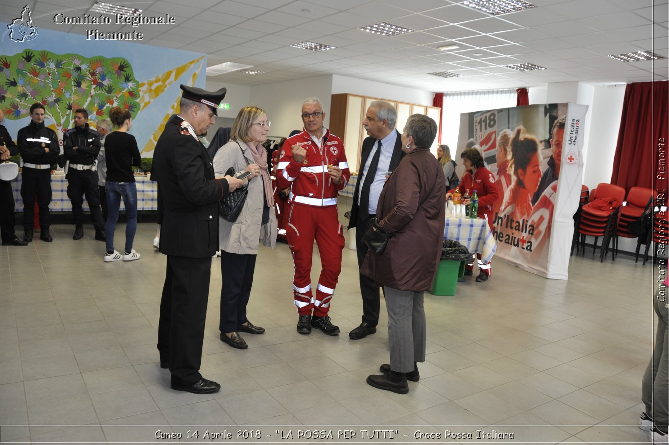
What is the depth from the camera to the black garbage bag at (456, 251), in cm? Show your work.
Edges: (441, 252), (472, 254)
Physical size across the line of sight ~ 32.9 cm
Size in pixels = sqrt((472 - 441)**2 + (254 - 252)**2) = 31 px
Focal length ~ 490 px
Distance from the camera = focal length * physical size / size in pixels = 490 * 32.9 / 31 = 520.0 cm
